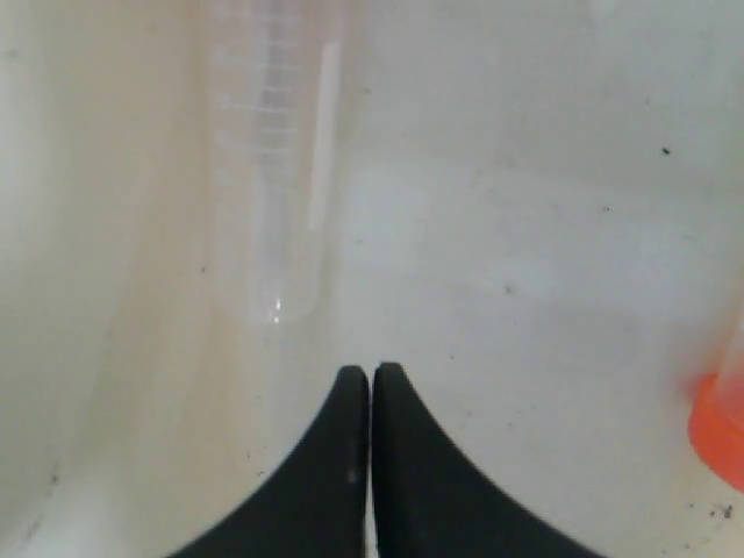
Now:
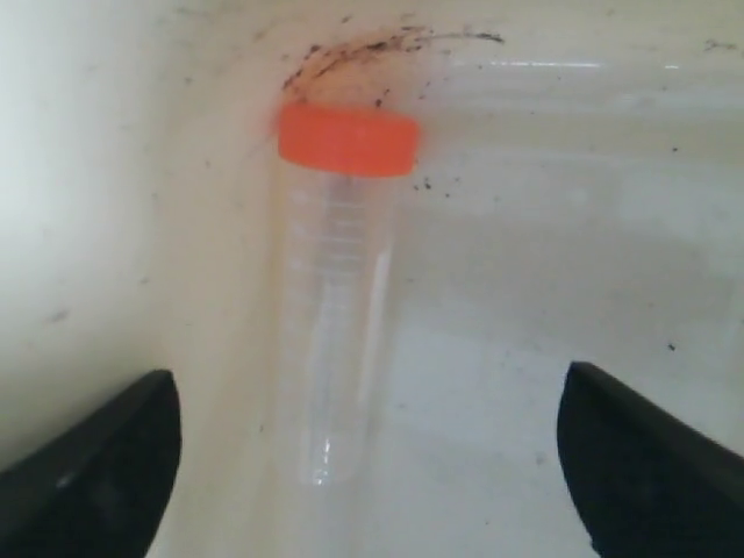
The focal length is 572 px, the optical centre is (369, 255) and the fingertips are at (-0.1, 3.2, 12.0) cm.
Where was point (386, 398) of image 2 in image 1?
[343, 233]
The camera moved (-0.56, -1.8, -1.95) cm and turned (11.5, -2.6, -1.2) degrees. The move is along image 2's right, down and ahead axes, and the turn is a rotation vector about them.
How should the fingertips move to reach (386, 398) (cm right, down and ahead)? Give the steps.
Match in image 1: (343, 233)
Lens distortion: small
With the camera's turn undone = (343, 233) rotated by (-11.5, 2.6, 1.2) degrees = (368, 348)
Disparity in y = 348 - 398 = -50 px
Pixels from centre = 348 - 255 = 93 px
Depth = (focal length · move down - pixels from centre · move ahead) / disparity = (572 · (-1.8) - 93 · (-1.95)) / (-50) = (-1029.6 - (-181.35)) / (-50) = -848.25 / (-50) = 17.0 cm
Right of the camera = (x - centre x) · depth / focal length = (386 - 369) · 17.0 / 572 = 0.5 cm
Down from the camera = (y - centre y) · depth / focal length = (398 - 255) · 17.0 / 572 = 4.2 cm
Offset = (right, down, depth) - fingertips = (0.5, 4.2, 17.0) - (-0.1, 3.2, 12.0) = (0.6, 1.0, 5.0) cm
Is that point where the fingertips would close? no
